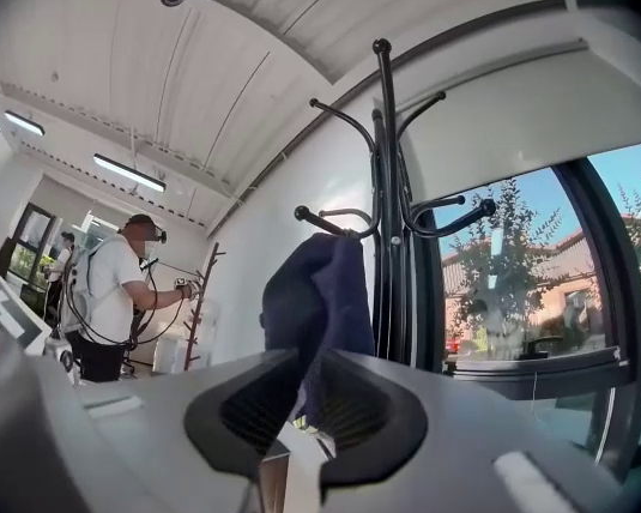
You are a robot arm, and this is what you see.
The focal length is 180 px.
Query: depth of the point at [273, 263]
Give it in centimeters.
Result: roughly 100.0 centimeters
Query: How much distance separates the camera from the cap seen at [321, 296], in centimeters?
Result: roughly 16.9 centimeters
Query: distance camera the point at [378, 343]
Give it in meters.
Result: roughly 0.182 meters
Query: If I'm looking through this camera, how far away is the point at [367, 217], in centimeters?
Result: roughly 30.2 centimeters
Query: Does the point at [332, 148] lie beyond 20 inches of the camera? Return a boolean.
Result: true
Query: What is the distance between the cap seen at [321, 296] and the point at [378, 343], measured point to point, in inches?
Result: roughly 3.3 inches
